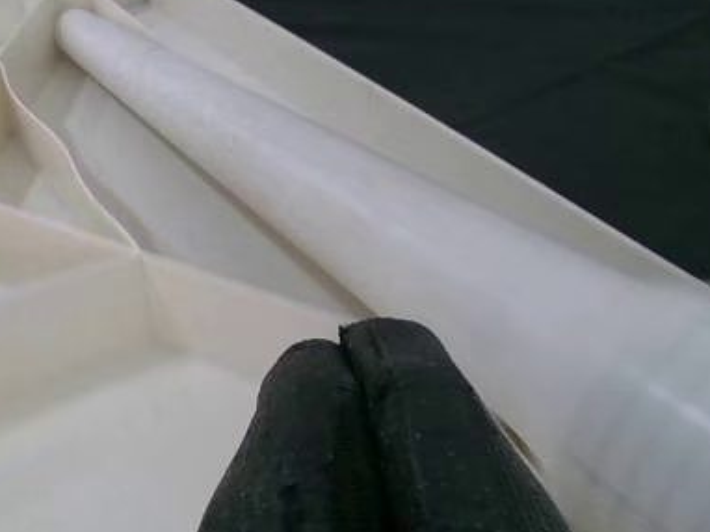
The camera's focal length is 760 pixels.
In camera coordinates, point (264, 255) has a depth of 22.2 cm.
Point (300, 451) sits 6.6 cm from the camera.
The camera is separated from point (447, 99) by 40.2 cm.
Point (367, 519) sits 6.3 cm from the camera.
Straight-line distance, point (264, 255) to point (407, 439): 15.7 cm.
